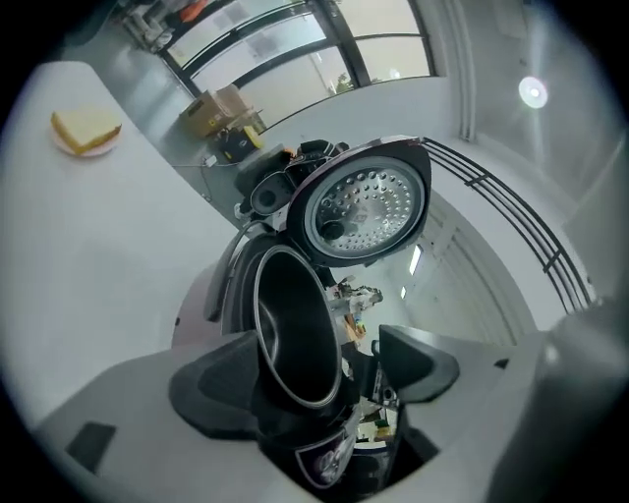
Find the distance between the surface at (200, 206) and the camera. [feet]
1.0 feet
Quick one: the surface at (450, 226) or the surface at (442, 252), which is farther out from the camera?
the surface at (442, 252)
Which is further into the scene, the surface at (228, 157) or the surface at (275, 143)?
the surface at (275, 143)
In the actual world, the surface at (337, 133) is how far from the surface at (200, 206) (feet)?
9.3 feet
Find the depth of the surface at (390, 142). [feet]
0.5 feet
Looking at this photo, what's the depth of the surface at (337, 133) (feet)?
7.2 feet
